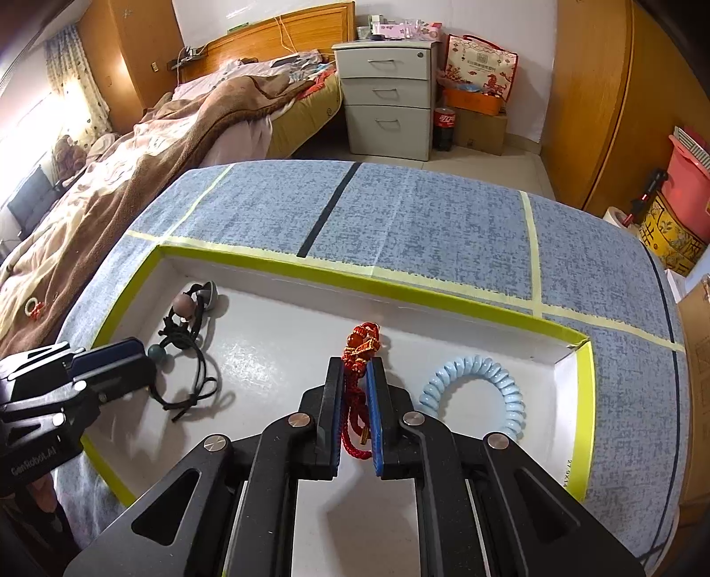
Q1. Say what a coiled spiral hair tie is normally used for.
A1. It is used to hold hair back, such as in a ponytail.

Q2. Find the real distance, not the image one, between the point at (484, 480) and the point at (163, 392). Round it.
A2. 17 cm.

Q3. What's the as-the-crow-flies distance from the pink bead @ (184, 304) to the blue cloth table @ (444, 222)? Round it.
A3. 18 cm.

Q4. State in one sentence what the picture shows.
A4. A black two-jawed gripper reaches over a shallow white tray of small cord and band items on a cloth-covered table in a bedroom.

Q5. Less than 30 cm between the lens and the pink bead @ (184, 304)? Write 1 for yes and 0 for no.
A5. 1

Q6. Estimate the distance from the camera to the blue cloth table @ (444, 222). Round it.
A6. 18 cm.

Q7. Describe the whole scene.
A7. In the foreground, a black gripper is positioned at a red corded item in a white tray with yellow-green edges, with a dark beaded cord and a light blue coiled band on either side. The tray sits on a table covered in blue-grey checked cloth. Behind it are an unmade bed, a grey drawer unit and wooden furniture.

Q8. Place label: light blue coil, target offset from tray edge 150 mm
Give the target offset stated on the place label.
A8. 150 mm

